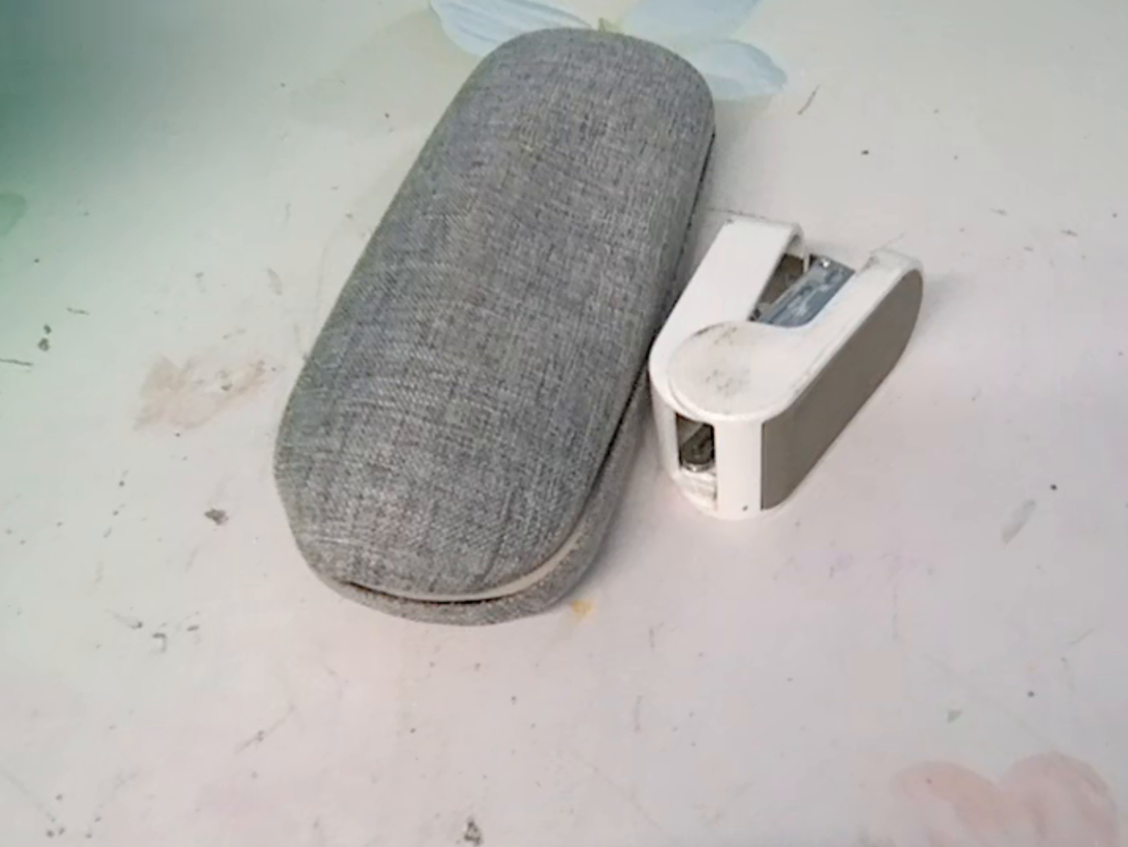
### Toward the small white stapler: must the grey fabric oblong case near [493, 326] shift left or right in the frame?
right

### Is the small white stapler narrow enough to fit in the gripper, which opens to 8.6 cm? True or false?
true

